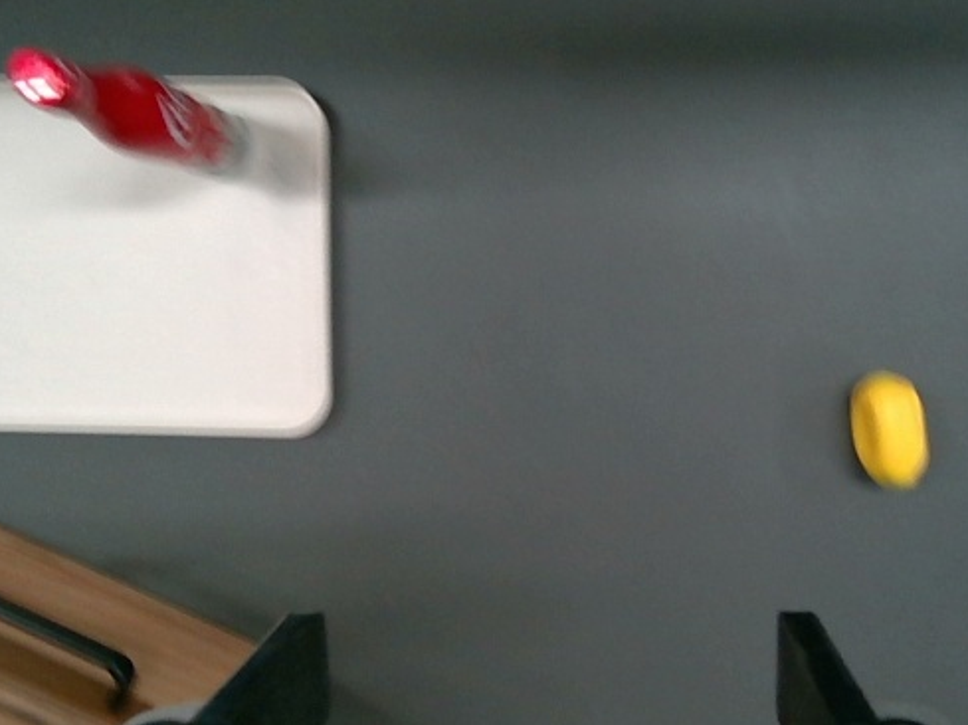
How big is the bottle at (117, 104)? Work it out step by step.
True size ≈ 16.1 cm
Edge pixels: (9, 68), (241, 146)
Size in pixels = √((241 − 9)² + (146 − 68)²) = 245 px
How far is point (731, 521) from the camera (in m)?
0.597
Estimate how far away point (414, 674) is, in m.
0.606
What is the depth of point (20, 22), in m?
0.566
